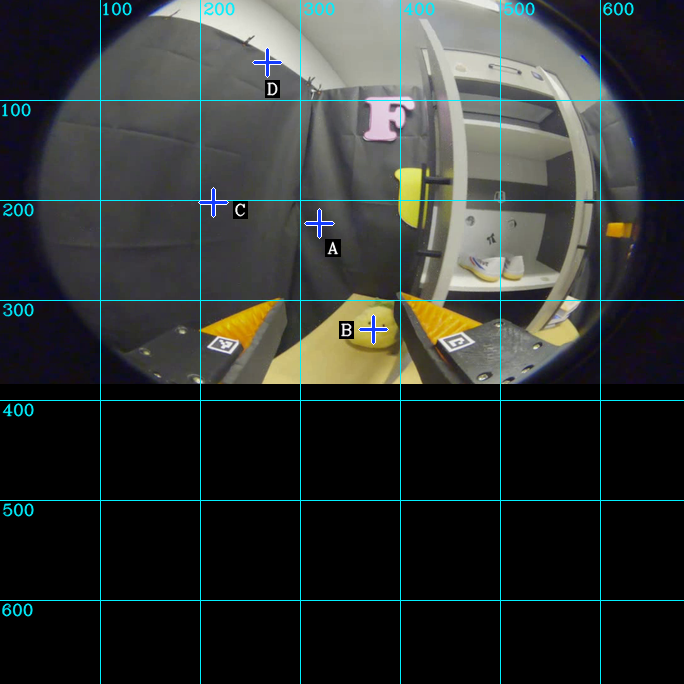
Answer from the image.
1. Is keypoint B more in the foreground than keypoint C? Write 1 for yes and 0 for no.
1
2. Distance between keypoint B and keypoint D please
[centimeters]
Approx. 143.5 centimetres.
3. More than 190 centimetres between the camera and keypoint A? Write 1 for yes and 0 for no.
0
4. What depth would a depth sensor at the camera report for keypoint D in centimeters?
Approx. 80.0 centimetres.
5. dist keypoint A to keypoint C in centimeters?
Approx. 57.2 centimetres.
